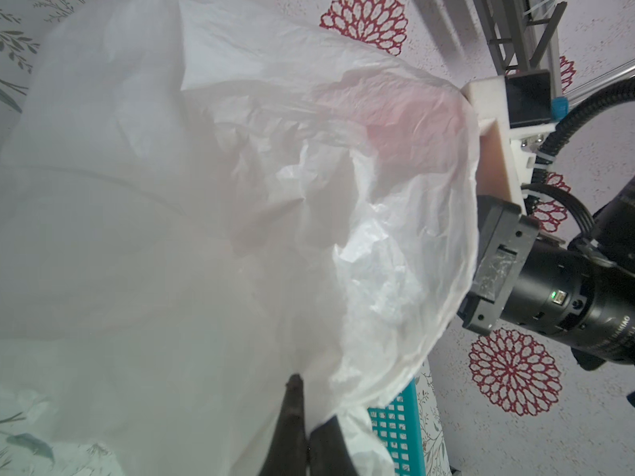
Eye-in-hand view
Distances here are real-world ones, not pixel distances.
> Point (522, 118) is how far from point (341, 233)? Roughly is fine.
Estimated: 0.14 m.
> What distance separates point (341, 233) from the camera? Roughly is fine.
Roughly 0.10 m from the viewpoint.
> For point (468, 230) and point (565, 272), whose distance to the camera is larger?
The more distant is point (565, 272).
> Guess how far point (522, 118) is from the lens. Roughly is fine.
Depth: 0.16 m.
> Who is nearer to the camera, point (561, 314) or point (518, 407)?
That would be point (561, 314).
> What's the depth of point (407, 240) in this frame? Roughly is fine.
It's roughly 0.10 m from the lens.
